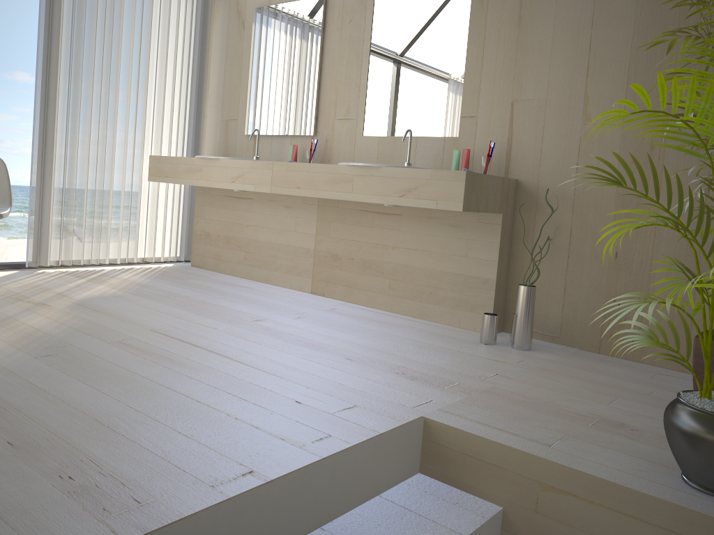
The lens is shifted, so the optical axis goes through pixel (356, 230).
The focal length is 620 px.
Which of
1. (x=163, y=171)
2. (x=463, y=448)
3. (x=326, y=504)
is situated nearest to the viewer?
(x=326, y=504)

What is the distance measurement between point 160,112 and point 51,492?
11.2 ft

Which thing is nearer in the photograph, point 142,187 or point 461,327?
point 461,327

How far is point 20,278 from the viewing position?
346cm

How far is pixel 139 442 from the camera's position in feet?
4.88

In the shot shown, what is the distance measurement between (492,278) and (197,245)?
233 centimetres

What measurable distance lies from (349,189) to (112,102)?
6.31 feet

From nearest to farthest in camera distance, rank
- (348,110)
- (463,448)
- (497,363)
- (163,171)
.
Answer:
(463,448), (497,363), (348,110), (163,171)

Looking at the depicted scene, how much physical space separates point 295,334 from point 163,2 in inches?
109

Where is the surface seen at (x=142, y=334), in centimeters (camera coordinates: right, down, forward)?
(-87, 42, 250)

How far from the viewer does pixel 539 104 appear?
3.01 meters

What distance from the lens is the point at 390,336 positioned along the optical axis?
2.83m

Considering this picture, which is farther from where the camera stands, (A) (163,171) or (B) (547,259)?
(A) (163,171)

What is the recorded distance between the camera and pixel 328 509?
1.51 meters

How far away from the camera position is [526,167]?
3.05 meters

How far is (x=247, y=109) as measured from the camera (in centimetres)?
431

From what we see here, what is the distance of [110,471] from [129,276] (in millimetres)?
2704

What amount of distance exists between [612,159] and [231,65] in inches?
109

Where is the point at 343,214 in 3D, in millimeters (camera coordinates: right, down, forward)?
(-80, -91, 3613)

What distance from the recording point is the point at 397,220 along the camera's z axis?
11.1 feet

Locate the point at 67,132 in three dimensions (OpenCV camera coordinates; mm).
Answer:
(-1794, -606, 3823)

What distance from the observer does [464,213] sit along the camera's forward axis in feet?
10.2

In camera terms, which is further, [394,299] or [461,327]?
[394,299]
